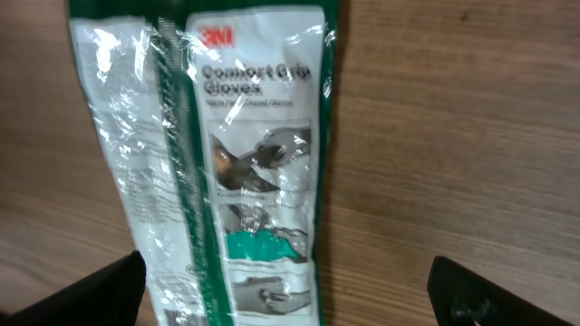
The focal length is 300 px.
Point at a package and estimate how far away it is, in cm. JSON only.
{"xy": [206, 71], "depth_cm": 13.7}
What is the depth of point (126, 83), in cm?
15.3
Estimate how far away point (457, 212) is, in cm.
15.5
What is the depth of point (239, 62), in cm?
13.3
